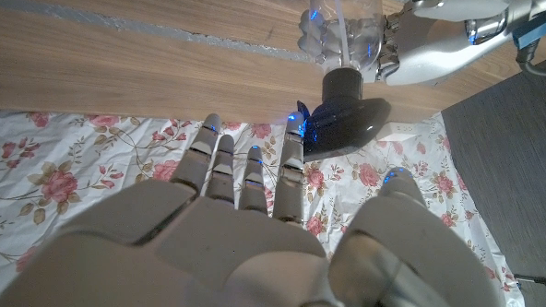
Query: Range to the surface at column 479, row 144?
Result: About 143.7 cm.
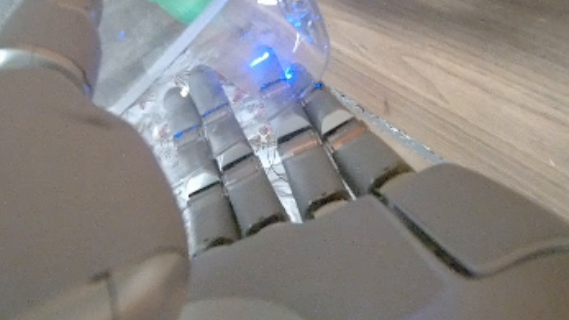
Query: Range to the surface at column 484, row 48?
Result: About 17.3 cm.
